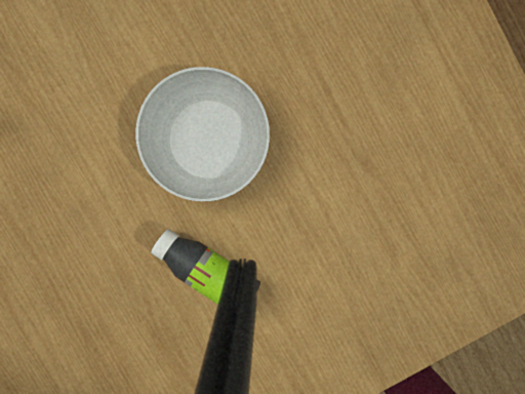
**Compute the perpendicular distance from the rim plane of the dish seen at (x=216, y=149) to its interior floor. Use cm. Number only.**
3.4

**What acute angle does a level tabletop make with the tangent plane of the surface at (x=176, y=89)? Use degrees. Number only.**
58

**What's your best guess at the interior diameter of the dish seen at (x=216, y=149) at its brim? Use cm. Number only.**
12.6

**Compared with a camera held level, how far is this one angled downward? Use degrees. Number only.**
88

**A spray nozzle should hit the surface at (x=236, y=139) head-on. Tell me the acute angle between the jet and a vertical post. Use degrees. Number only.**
0

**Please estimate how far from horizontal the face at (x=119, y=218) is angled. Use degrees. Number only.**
0

